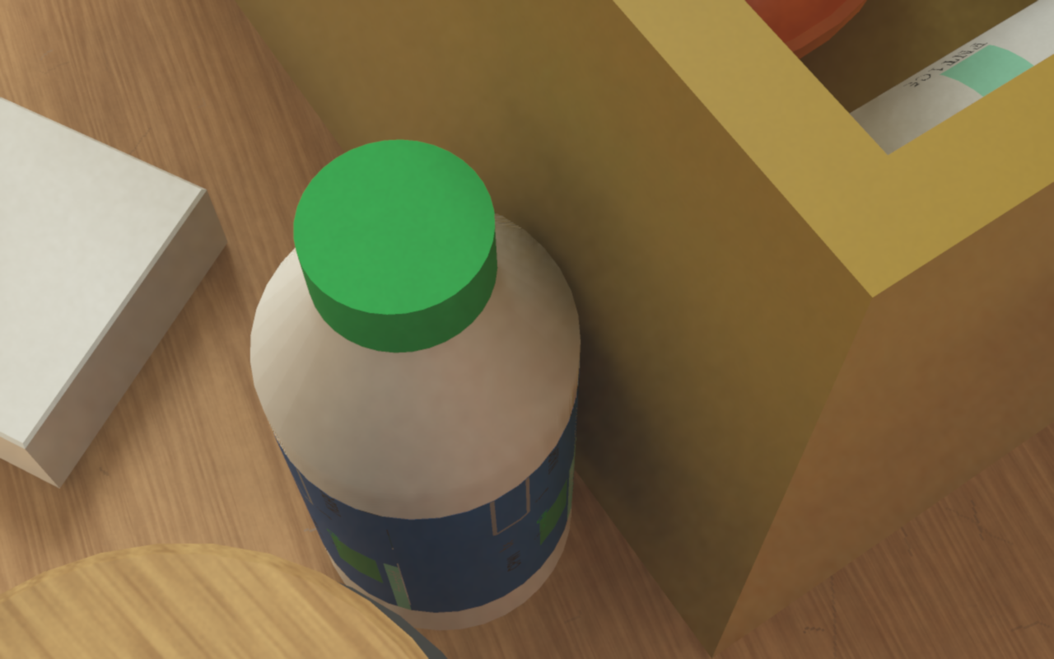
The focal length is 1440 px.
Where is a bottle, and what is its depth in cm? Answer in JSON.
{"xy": [422, 385], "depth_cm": 22.4}
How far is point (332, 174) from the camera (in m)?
0.217
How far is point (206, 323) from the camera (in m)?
0.349
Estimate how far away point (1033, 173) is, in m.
0.166
